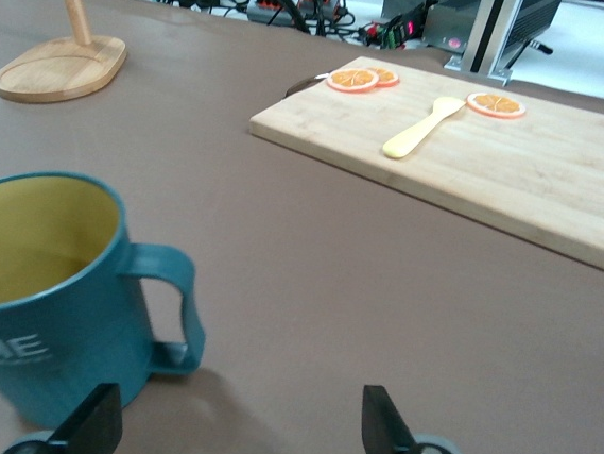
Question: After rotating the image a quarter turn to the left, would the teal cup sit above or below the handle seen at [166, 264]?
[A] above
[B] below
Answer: B

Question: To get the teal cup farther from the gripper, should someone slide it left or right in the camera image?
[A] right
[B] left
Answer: B

